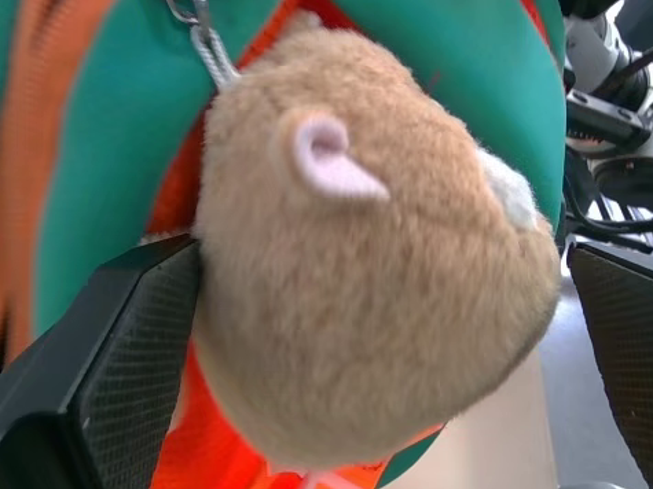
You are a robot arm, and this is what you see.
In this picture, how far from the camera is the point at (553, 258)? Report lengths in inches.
3.5 inches
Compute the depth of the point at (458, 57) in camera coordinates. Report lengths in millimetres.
110 millimetres
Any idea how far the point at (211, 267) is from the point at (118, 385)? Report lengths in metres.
0.031 metres
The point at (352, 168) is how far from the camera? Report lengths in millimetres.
79 millimetres
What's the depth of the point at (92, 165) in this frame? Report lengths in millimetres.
94 millimetres
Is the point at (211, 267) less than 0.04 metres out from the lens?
no
